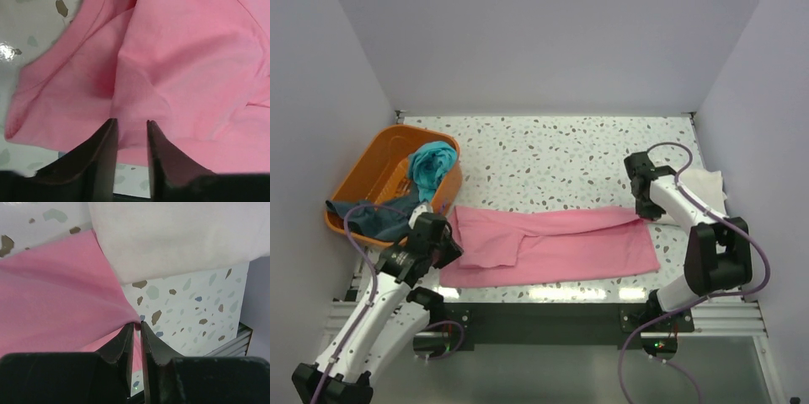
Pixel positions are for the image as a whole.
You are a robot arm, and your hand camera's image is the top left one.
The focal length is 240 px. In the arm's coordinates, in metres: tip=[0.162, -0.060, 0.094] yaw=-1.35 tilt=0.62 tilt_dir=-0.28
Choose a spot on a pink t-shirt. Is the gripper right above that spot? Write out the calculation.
Pink t-shirt: pixel (202, 46)
Where the gripper would land: (117, 102)
Gap right in the picture ≈ 0.089 m
Gap up in the picture ≈ 0.035 m
Picture right, in the arm's axes = (cos(yaw), sin(yaw)) = (cos(-1.35), sin(-1.35)) = (0.219, -0.976)
Picture up, in the arm's axes = (-sin(yaw), cos(yaw)) = (0.976, 0.219)
Move = gap right × picture right + gap up × picture up = 0.089 × (0.219, -0.976) + 0.035 × (0.976, 0.219) = (0.054, -0.079) m
Goal = tip + move = (0.162, -0.060) + (0.054, -0.079) = (0.216, -0.139) m
Distance to move = √(0.054² + (-0.079)²) = 0.096 m
Lined up (within 0.02 m)? 0.096 ≥ 0.02, so no
